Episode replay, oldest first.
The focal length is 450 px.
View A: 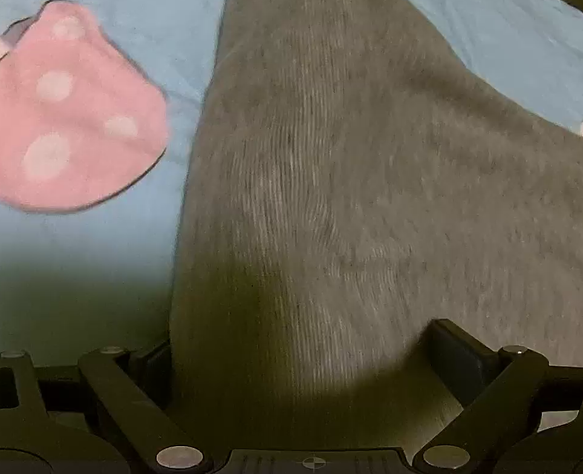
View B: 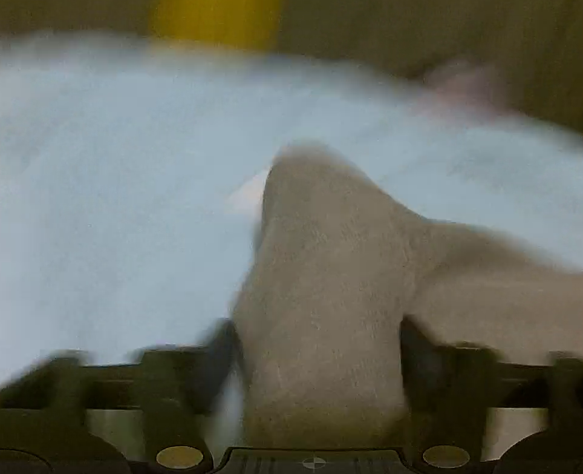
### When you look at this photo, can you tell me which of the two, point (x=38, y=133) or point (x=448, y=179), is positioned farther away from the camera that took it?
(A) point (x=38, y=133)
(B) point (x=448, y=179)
B

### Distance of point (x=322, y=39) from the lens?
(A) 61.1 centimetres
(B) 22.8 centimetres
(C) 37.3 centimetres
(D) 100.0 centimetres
D

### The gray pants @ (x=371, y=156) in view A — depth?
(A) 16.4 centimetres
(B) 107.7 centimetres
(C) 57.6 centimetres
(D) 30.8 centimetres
A

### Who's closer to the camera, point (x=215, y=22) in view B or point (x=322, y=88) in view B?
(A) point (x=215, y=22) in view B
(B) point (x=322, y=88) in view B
B

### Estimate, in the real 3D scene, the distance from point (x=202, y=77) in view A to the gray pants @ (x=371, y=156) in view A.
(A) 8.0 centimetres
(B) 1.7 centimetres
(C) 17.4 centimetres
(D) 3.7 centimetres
A

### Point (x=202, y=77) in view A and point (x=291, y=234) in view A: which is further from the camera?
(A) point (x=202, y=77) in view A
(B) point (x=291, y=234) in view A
A

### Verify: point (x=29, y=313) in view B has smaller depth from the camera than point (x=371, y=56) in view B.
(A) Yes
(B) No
A

